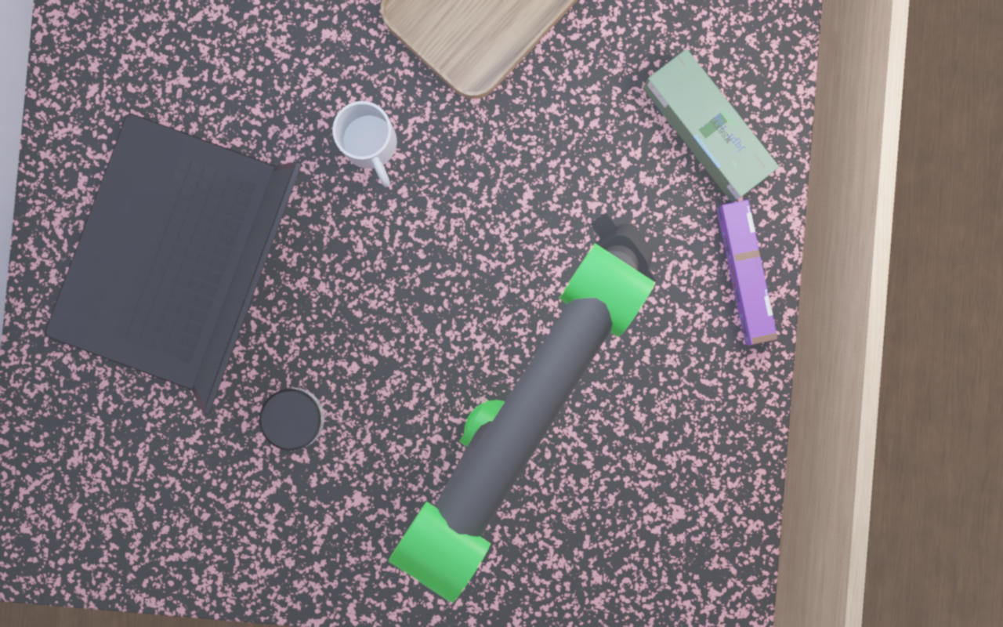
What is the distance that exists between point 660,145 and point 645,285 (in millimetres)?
589

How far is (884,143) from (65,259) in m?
1.111

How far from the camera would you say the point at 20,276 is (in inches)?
71.36

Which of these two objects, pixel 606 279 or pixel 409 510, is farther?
pixel 409 510

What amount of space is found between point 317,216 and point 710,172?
1.795 ft

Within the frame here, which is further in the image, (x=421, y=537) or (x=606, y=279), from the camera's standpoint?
(x=606, y=279)

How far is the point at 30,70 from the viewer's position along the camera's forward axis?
1.820 meters

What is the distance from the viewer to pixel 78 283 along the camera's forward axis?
1800 millimetres

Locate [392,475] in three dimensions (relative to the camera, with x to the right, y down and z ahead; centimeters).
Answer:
(-15.1, 22.4, 180.4)

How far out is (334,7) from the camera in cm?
182.2

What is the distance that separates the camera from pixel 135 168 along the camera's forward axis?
1.804 meters

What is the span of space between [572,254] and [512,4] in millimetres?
358

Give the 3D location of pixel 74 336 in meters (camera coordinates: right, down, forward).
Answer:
(-0.588, 0.032, 1.798)

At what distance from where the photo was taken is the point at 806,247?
2.031m

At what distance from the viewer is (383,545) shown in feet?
5.911

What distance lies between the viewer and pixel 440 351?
1809 mm
